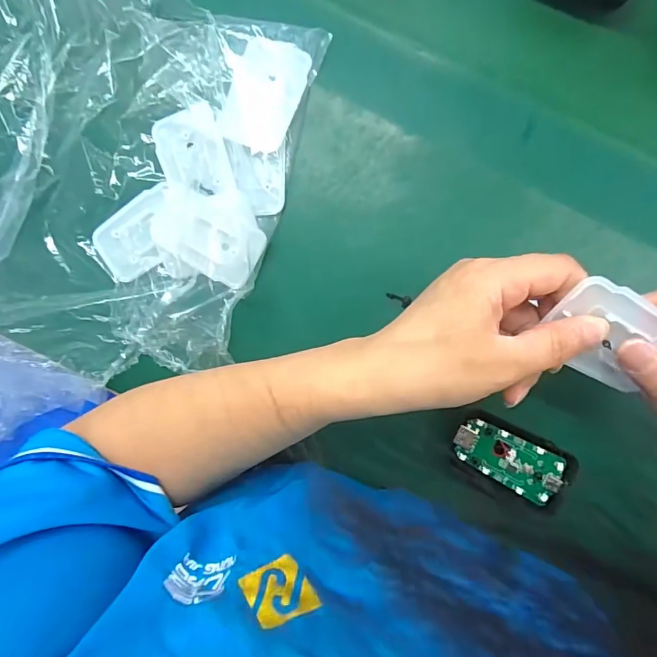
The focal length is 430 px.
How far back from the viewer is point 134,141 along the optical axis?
0.29 metres

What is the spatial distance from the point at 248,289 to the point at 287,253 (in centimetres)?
3.6

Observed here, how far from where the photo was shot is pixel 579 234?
0.946 feet

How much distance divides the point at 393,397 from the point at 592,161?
8.20 inches

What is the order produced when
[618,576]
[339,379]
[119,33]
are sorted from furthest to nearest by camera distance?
[119,33]
[618,576]
[339,379]

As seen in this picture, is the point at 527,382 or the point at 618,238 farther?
the point at 618,238

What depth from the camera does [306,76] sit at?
0.915ft

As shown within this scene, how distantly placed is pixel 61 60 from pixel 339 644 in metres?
0.36

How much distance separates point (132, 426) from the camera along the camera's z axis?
0.26 meters

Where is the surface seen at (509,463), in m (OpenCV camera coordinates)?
(0.114, 0.085, 0.271)

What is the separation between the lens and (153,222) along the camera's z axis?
0.948 feet

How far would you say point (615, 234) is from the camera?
0.28 metres

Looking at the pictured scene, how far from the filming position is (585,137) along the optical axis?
0.27 metres

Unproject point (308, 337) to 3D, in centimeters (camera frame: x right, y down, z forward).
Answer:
(-1.4, 0.7, 30.4)

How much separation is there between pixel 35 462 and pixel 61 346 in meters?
0.10

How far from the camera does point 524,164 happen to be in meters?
0.28

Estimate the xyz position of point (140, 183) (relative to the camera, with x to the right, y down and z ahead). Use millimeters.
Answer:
(-129, -99, 295)

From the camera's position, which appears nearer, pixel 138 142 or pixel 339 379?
pixel 339 379

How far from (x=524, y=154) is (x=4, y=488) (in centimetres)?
34.9

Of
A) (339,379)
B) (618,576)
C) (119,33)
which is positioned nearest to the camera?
(339,379)

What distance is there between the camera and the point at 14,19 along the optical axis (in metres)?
0.29

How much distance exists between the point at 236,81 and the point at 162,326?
0.17 meters
